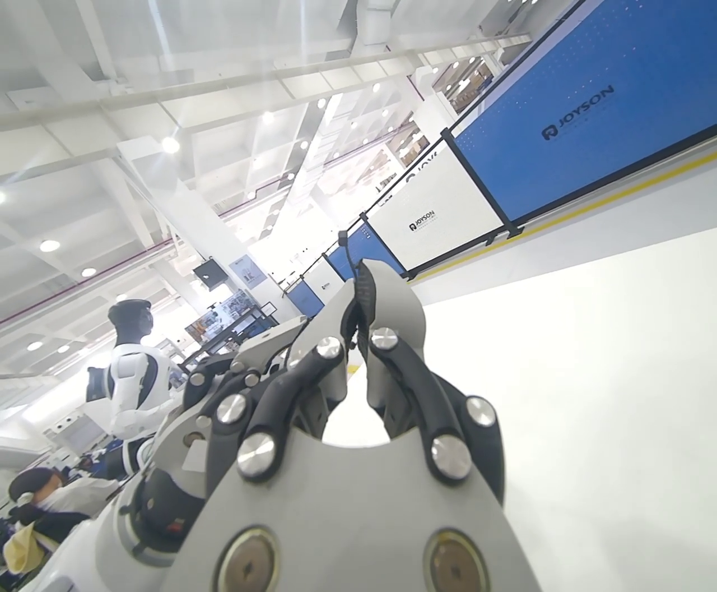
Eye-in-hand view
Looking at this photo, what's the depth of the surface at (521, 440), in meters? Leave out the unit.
0.25
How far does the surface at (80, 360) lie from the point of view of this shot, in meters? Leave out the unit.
4.06
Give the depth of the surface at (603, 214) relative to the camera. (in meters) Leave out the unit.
1.67
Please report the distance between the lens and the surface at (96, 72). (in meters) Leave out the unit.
2.35
